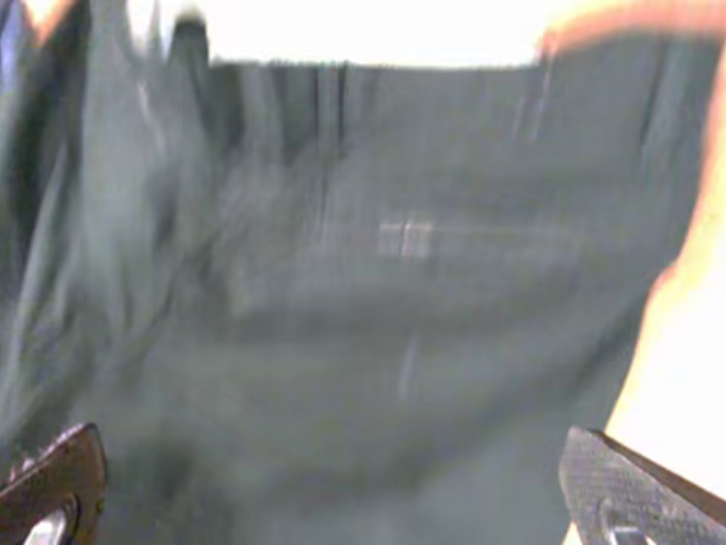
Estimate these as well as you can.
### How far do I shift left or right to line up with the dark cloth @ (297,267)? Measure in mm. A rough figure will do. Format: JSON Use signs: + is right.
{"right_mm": -27}

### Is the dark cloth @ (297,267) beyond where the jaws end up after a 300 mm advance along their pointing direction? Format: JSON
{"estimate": false}

